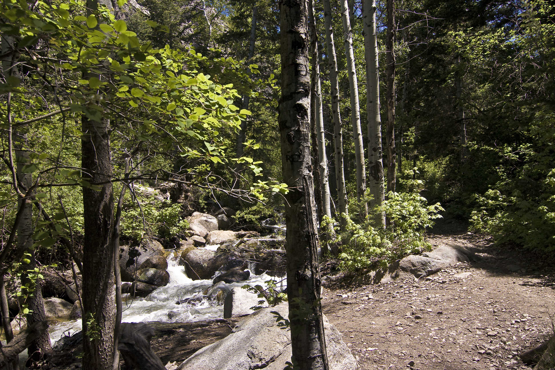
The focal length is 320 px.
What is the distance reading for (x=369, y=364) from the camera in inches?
135

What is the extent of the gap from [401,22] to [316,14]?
19.3 feet

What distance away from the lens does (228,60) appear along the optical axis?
3.33 m

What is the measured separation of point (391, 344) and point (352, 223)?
307 centimetres

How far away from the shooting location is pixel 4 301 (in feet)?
7.00

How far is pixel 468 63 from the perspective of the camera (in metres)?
10.7

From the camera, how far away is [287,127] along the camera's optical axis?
203cm

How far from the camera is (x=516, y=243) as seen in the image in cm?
717

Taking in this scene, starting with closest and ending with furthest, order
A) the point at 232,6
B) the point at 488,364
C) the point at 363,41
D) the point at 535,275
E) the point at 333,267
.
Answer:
the point at 488,364
the point at 535,275
the point at 333,267
the point at 363,41
the point at 232,6

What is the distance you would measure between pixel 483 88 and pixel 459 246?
31.7ft

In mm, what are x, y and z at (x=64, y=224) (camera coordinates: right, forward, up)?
(-2306, 3467, -428)

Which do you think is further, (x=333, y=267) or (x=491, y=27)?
(x=491, y=27)

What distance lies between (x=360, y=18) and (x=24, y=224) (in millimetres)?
15145

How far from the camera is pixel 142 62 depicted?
1.86 meters

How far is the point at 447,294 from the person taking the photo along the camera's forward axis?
498cm

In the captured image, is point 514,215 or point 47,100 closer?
point 47,100

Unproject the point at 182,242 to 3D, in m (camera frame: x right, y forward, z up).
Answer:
(-3.81, 12.89, -2.30)

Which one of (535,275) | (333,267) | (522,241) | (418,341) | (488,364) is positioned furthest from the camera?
(333,267)

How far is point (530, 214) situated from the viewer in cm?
607

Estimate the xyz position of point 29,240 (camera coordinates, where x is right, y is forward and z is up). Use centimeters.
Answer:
(-210, 272, -47)

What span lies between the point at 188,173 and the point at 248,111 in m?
0.60

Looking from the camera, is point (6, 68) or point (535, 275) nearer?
point (6, 68)

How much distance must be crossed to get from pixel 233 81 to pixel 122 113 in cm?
155
